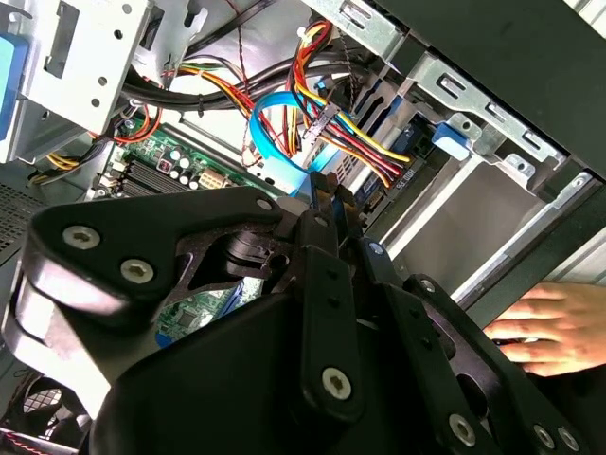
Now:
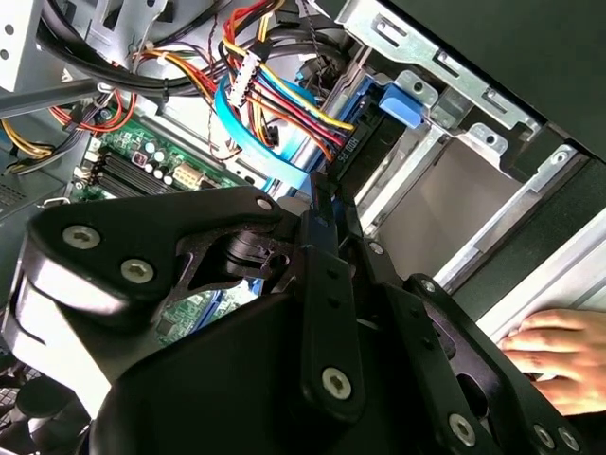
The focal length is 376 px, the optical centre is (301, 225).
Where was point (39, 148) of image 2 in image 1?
[67, 160]
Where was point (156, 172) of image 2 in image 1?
[182, 178]
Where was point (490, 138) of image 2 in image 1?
[521, 165]
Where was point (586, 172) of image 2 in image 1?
[599, 195]
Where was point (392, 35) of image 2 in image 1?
[453, 89]
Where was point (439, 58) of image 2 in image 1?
[490, 107]
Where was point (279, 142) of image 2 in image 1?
[302, 150]
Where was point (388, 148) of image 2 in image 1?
[434, 173]
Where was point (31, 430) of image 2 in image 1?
[80, 425]
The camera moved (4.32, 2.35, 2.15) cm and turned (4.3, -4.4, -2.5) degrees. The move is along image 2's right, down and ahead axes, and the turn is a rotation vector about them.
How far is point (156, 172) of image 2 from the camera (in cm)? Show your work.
Match in image 1: (182, 178)
Lens distortion: small
With the camera's turn undone = (182, 178) rotated by (-4.3, 4.4, 2.5) degrees = (215, 203)
Parallax in x = 215 - 156 = 59 px
Pixels from centre = 215 - 301 = -86 px
Depth = (focal length * move right - pixels from centre * move ahead) / parallax = (376 * 4.32 - (-86) * 2.15) / 59 = (1624.32 - (-184.9)) / 59 = 1809.22 / 59 = 30.7 cm
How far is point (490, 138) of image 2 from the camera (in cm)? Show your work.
Match in image 1: (521, 165)
Lens distortion: small
With the camera's turn undone = (521, 165) rotated by (-4.3, 4.4, 2.5) degrees = (562, 202)
Parallax in x = 562 - 490 = 72 px
Pixels from centre = 562 - 301 = 261 px
Depth = (focal length * move right - pixels from centre * move ahead) / parallax = (376 * 4.32 - 261 * 2.15) / 72 = (1624.32 - 561.15) / 72 = 1063.17 / 72 = 14.8 cm
